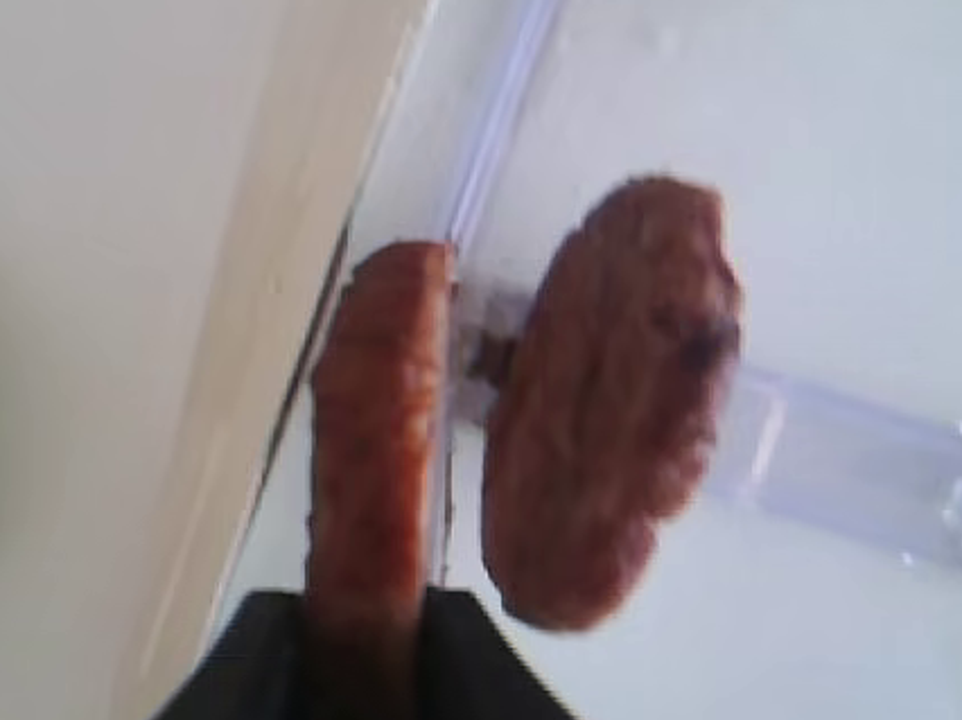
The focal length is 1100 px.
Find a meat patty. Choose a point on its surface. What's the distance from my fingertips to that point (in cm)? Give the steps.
Where the fingertips would meet: at (356, 664), depth ≈ 12.2 cm
Meat patty: at (604, 418), depth ≈ 17.9 cm
Ahead = object depth - fingertip depth = 17.9 - 12.2 = 5.7 cm
Right of the fingertips ≈ 4.0 cm
Down from the fingertips ≈ -2.8 cm
Total distance = √(ahead² + right² + down²) = √(5.7² + 4.0² + (-2.8)²) = 7.5 cm
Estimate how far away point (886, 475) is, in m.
0.273
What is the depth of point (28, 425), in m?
0.253
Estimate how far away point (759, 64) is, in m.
0.253
